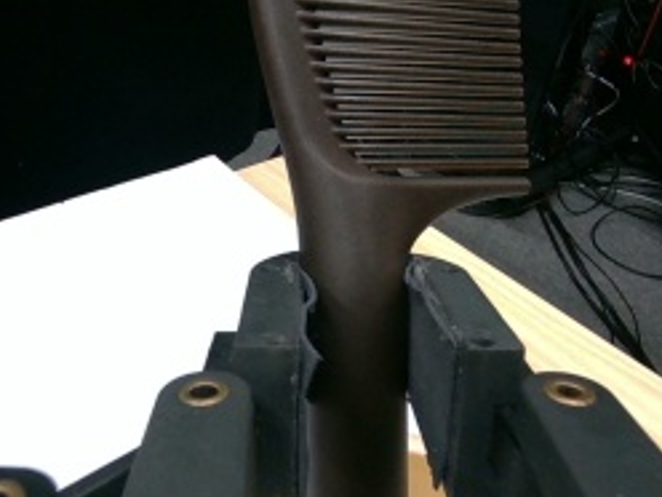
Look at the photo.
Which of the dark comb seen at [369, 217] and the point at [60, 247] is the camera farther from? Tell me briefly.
The point at [60, 247], by depth.

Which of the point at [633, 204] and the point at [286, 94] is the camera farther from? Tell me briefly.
The point at [633, 204], by depth.

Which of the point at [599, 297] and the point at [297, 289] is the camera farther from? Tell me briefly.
The point at [599, 297], by depth.

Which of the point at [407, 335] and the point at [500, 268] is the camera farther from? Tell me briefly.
The point at [500, 268], by depth.

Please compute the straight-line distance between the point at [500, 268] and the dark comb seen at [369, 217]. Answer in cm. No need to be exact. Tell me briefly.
Roughly 141 cm in a straight line.

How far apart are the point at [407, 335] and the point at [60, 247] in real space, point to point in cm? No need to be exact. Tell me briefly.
About 32 cm, straight-line.

